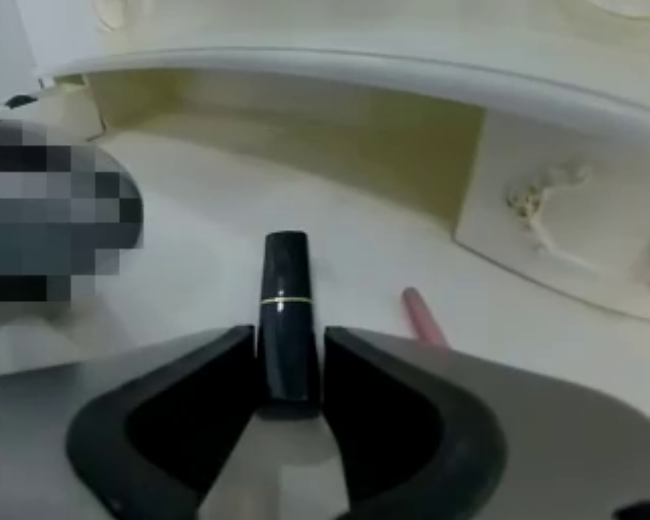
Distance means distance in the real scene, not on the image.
distance between the point at (375,116) and the point at (302,116) = 7.3 cm
farther one between the point at (438,225) and the point at (302,154) = the point at (302,154)
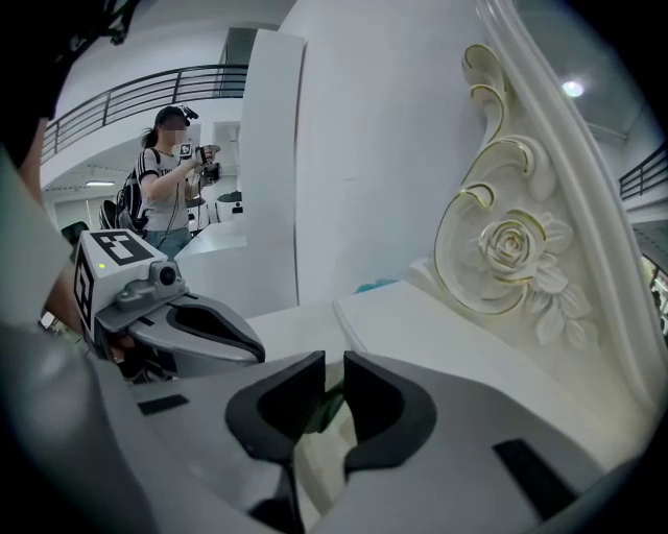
distance between the point at (383,328) and the point at (227,149) = 383.4 cm
farther one between the point at (264,240) and the point at (332,215) = the point at (264,240)
